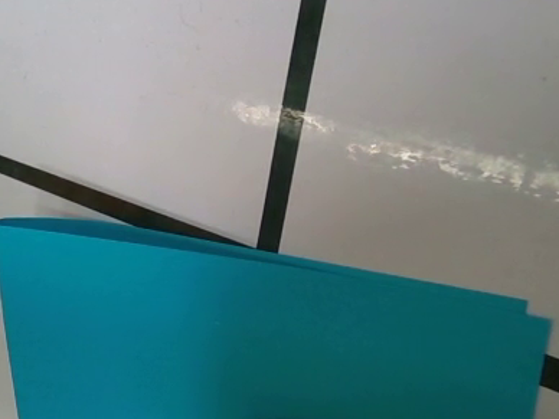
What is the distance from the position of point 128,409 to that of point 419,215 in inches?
2.54

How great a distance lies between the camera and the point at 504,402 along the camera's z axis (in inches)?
2.81

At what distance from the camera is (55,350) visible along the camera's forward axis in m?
0.108

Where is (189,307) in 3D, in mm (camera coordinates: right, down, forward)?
(-15, 16, 92)

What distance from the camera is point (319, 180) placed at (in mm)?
82

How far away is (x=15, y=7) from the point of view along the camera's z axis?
11.3cm

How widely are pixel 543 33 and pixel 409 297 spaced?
0.114ft

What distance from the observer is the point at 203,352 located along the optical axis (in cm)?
9.2

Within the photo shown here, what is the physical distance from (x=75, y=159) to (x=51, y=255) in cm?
1.9

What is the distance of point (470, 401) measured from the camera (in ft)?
0.241

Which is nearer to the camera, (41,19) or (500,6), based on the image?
(500,6)

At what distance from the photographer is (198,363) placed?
0.093m

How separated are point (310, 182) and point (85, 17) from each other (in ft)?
0.178

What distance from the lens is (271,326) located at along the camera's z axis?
86 millimetres

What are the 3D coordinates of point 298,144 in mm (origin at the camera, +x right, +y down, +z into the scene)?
(3, -9, 83)

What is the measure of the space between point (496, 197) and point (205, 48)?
0.160 ft

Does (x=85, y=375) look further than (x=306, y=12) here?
Yes

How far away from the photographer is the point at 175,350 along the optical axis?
0.094 metres

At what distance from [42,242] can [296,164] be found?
51 millimetres

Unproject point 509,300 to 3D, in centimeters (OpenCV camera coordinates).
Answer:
(2.8, 1.1, 7.0)
